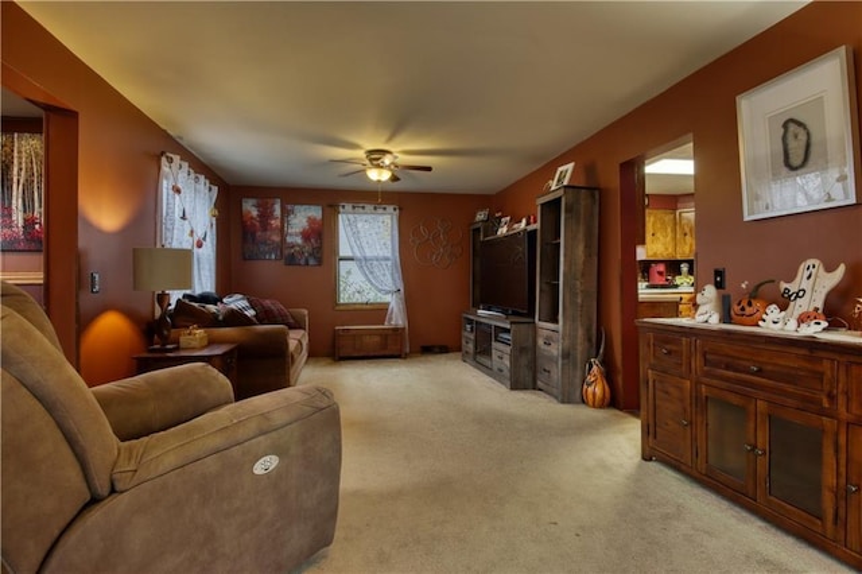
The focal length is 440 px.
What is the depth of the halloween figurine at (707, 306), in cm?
238.1
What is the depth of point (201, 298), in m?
4.357
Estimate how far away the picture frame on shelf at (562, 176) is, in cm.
413.3
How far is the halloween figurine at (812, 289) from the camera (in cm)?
197.6
